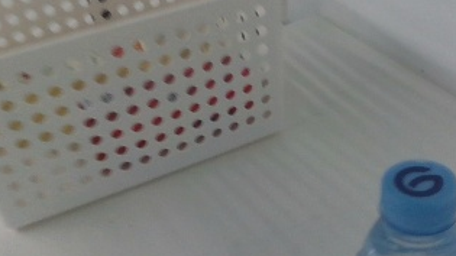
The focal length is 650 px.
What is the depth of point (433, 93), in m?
0.597
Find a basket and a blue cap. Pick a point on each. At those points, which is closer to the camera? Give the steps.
Basket: pixel (91, 55), depth ~ 42.3 cm
Blue cap: pixel (420, 181), depth ~ 26.4 cm
Depths: 26.4 < 42.3
Answer: blue cap
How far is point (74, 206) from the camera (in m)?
0.493
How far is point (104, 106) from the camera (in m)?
0.452
